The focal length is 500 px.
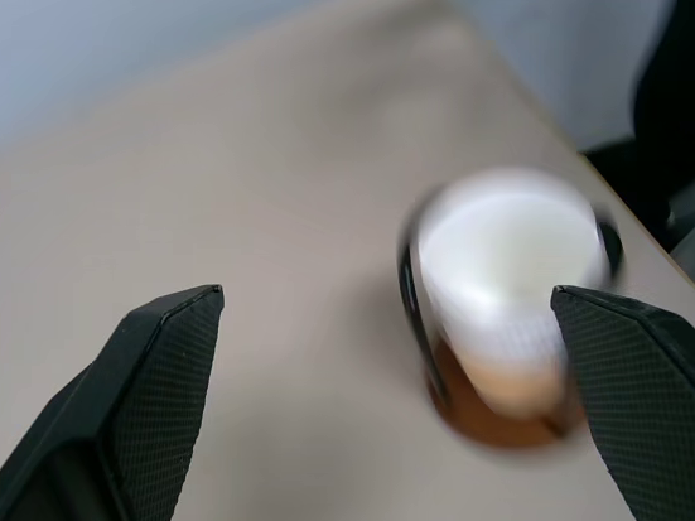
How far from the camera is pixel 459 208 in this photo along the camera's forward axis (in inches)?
9.06

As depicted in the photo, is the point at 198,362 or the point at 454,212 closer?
the point at 198,362

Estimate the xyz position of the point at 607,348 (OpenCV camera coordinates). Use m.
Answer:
(0.045, 0.015, 0.086)

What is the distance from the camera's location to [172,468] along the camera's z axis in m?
0.074

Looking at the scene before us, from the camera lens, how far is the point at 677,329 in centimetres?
7.4

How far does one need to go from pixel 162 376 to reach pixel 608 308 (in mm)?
74

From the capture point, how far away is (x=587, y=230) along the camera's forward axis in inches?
7.88

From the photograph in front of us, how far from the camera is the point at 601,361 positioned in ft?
0.289

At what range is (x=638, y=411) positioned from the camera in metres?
0.076

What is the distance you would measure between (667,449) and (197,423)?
7.3cm

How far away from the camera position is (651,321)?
3.01 inches

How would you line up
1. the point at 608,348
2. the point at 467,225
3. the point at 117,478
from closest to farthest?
the point at 117,478 < the point at 608,348 < the point at 467,225

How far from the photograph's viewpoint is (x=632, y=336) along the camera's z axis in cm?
7.8

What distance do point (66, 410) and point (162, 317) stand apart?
0.76 inches

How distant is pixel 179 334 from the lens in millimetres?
78

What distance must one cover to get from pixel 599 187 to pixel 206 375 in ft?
1.140

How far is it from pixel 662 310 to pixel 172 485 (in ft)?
0.266

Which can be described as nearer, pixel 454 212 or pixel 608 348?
pixel 608 348

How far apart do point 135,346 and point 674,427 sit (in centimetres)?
7.5

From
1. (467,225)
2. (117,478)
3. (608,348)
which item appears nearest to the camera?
(117,478)

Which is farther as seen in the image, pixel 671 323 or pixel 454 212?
pixel 454 212

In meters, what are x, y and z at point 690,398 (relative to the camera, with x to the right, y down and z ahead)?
(0.044, 0.018, 0.065)

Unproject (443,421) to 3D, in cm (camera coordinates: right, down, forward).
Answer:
(5.7, 9.6, 29.6)
